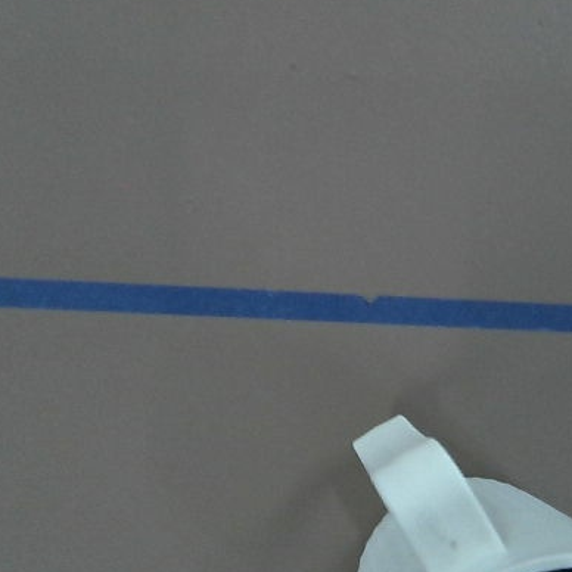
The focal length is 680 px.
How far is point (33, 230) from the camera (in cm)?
22.8
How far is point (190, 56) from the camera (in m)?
0.232
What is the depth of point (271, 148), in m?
0.234
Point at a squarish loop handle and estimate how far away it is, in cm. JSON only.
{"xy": [420, 484], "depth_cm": 16.2}
